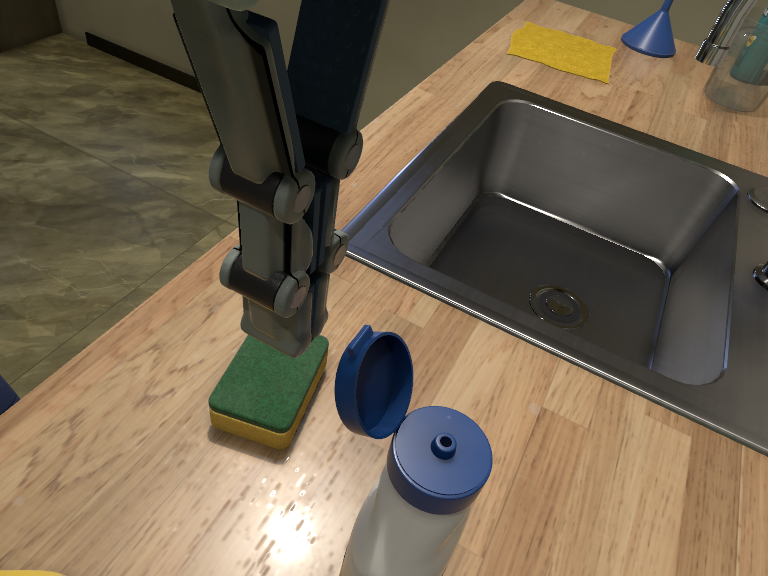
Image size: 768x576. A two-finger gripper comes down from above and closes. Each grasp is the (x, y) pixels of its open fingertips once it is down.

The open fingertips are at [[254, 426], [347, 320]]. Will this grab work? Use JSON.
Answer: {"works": false, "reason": "slips"}

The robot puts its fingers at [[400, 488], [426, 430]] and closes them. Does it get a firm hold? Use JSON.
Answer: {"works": false, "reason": "too_narrow"}

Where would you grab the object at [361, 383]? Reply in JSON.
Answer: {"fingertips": [[376, 523], [452, 406]]}

